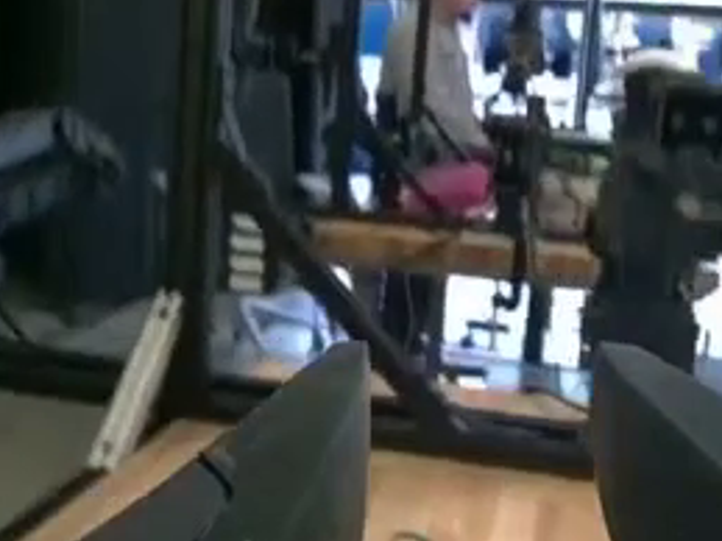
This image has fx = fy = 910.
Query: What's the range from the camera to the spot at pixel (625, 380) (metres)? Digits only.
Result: 0.096
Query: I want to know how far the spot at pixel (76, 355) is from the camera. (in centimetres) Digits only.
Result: 84.2
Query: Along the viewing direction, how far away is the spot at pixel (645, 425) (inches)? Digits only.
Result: 3.5
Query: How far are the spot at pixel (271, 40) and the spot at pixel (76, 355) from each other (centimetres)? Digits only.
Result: 219.6
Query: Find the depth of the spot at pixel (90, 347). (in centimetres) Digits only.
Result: 86.2
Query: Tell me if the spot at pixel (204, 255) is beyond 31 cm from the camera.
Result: Yes
